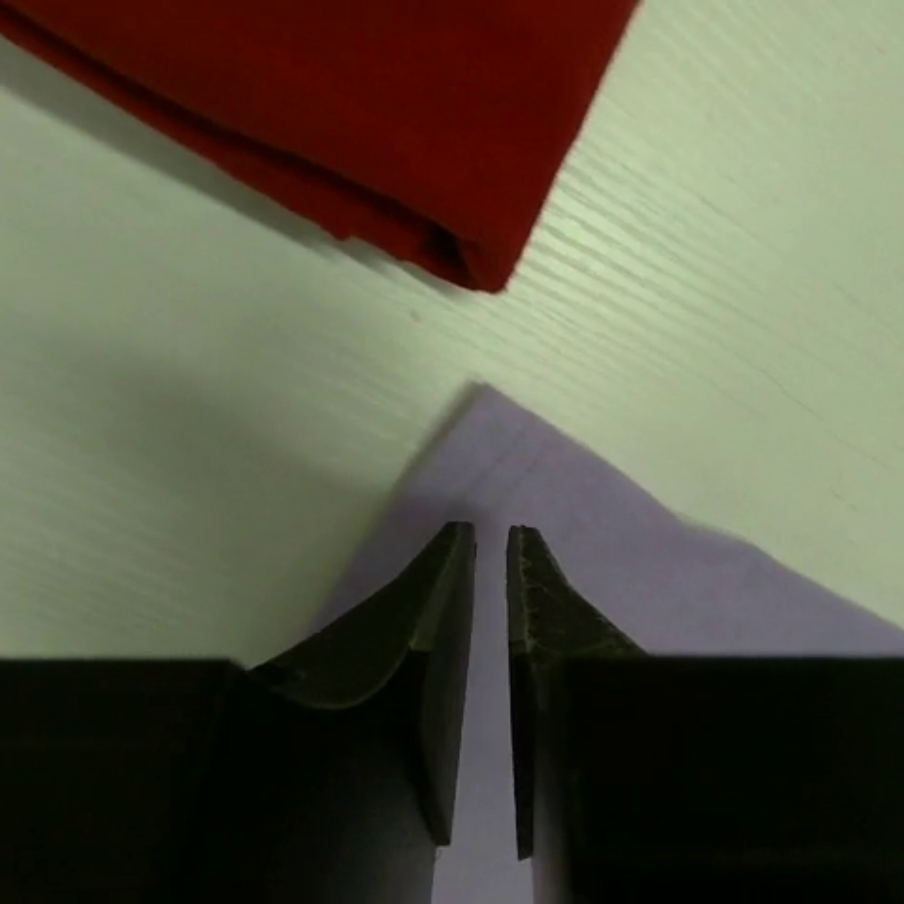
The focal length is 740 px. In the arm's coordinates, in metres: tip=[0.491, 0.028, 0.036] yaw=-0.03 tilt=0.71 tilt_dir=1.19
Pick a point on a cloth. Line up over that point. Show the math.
Cloth: pixel (411, 123)
Where the gripper would land: (466, 510)
Error right in the picture ≈ -0.016 m
Error up in the picture ≈ 0.075 m
Picture right, in the arm's axes = (cos(yaw), sin(yaw)) = (cos(-0.03), sin(-0.03)) = (1.000, -0.030)
Picture up, in the arm's axes = (-sin(yaw), cos(yaw)) = (0.030, 1.000)
Move = error right × picture right + error up × picture up = -0.016 × (1.000, -0.030) + 0.075 × (0.030, 1.000) = (-0.014, 0.075) m
Target = tip + move = (0.491, 0.028) + (-0.014, 0.075) = (0.477, 0.103) m
Length of the move = √((-0.014)² + 0.075²) = 0.076 m
Already lined up (within 0.02 m)? 0.076 ≥ 0.02, so no
